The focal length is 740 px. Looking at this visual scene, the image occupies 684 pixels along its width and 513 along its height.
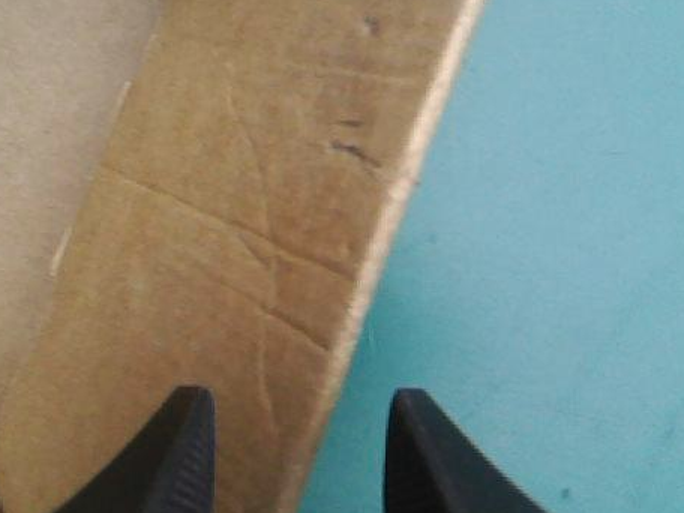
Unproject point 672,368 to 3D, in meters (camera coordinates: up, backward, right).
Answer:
(-0.035, -0.240, 0.102)

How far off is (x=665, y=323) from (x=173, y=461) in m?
0.191

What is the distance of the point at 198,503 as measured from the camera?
0.106 metres

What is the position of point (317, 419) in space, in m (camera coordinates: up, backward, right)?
(-0.026, -0.118, -0.004)

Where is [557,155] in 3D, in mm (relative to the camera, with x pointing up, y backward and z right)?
(31, -236, 66)

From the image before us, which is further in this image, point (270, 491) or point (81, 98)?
point (81, 98)

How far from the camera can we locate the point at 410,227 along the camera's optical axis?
0.234 meters

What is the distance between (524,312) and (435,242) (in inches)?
1.39

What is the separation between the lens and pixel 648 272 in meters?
0.239

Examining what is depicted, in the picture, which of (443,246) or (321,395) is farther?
(443,246)

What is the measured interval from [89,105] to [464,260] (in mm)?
125

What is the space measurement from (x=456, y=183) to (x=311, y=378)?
129 mm

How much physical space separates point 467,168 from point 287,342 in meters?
0.126

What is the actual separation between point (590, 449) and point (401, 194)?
0.157 m

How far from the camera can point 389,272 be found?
23.5 centimetres

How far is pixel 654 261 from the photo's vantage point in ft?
0.782

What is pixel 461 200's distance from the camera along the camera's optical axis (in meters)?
0.235

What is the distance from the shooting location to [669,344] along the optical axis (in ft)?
0.787

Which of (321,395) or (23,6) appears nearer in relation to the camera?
(321,395)

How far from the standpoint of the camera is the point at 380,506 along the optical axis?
238 millimetres

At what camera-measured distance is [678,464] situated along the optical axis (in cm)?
24.1
